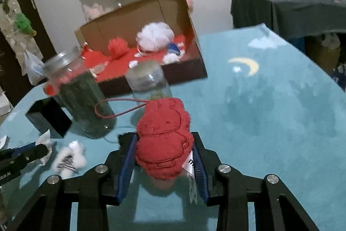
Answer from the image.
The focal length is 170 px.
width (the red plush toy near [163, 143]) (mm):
36
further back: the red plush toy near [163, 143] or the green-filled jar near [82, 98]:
green-filled jar
